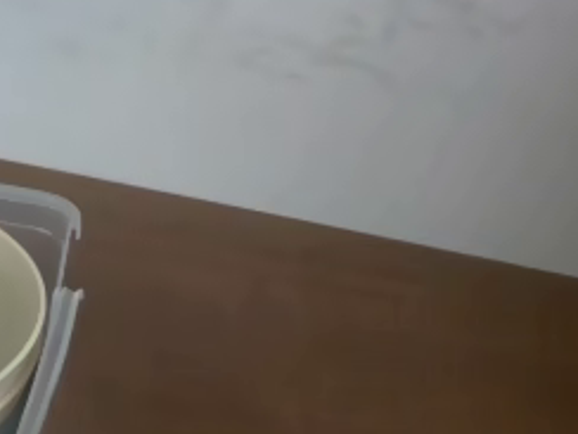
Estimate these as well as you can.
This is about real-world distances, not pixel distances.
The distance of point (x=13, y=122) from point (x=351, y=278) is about 0.29 meters.
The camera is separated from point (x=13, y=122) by 0.59 meters.
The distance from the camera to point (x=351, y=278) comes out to 0.57 meters.
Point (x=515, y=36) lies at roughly 0.60 meters from the camera.
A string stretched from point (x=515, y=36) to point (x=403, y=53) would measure 0.08 meters.
